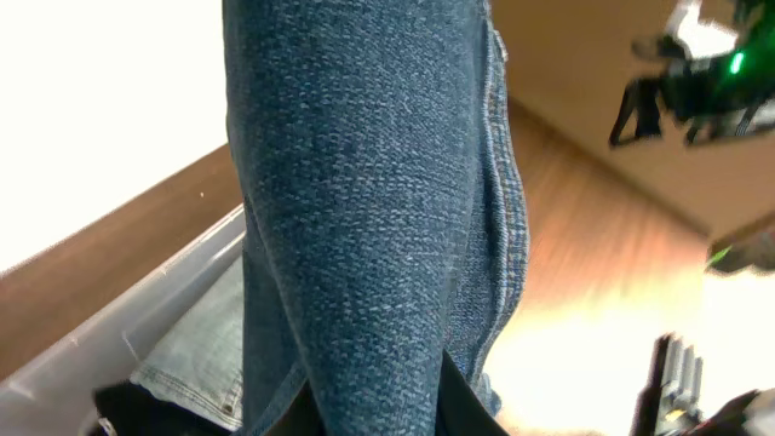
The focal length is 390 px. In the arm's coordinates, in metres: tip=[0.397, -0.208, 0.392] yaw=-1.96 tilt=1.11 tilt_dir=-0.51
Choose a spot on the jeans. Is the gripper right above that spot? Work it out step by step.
Jeans: at (385, 253)
Where the gripper would land: (384, 357)
Error right in the image ≈ -0.007 m
Error up in the image ≈ 0.008 m
Image right, in the arm's axes = (cos(yaw), sin(yaw)) = (cos(-1.96), sin(-1.96)) = (-0.379, -0.925)
Image up, in the arm's axes = (-sin(yaw), cos(yaw)) = (0.925, -0.379)
Move = error right × image right + error up × image up = -0.007 × (-0.379, -0.925) + 0.008 × (0.925, -0.379) = (0.010, 0.003) m
Goal = tip + move = (0.397, -0.208) + (0.010, 0.003) = (0.407, -0.205) m
Length of the move = √(0.010² + 0.003²) = 0.010 m
Lined up (within 0.02 m)? 0.010 < 0.02, so yes
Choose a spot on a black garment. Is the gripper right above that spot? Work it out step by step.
Black garment: at (141, 416)
Where the gripper would land: (384, 357)
Error right in the image ≈ -0.142 m
Error up in the image ≈ 0.033 m (measured in the arm's xy plane; from this camera angle, the point appears below the landing spot)
Image right, in the arm's axes = (cos(yaw), sin(yaw)) = (cos(-1.96), sin(-1.96)) = (-0.379, -0.925)
Image up, in the arm's axes = (-sin(yaw), cos(yaw)) = (0.925, -0.379)
Move = error right × image right + error up × image up = -0.142 × (-0.379, -0.925) + 0.033 × (0.925, -0.379) = (0.084, 0.119) m
Goal = tip + move = (0.397, -0.208) + (0.084, 0.119) = (0.481, -0.089) m
Length of the move = √(0.084² + 0.119²) = 0.146 m
Lined up (within 0.02 m)? 0.146 ≥ 0.02, so no
